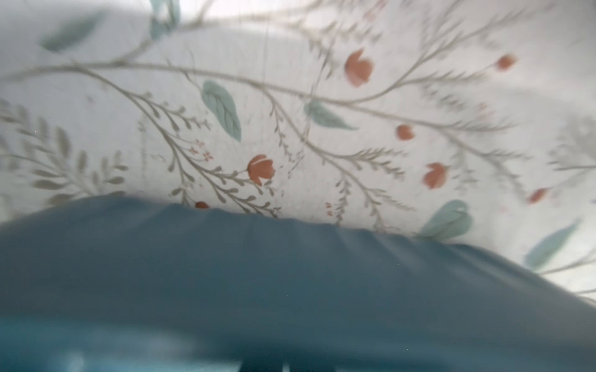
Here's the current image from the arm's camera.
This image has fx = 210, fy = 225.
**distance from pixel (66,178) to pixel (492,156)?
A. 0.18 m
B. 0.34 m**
A.

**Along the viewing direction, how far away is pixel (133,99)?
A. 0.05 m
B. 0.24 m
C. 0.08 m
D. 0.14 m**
C.

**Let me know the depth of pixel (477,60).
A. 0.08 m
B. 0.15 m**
A.

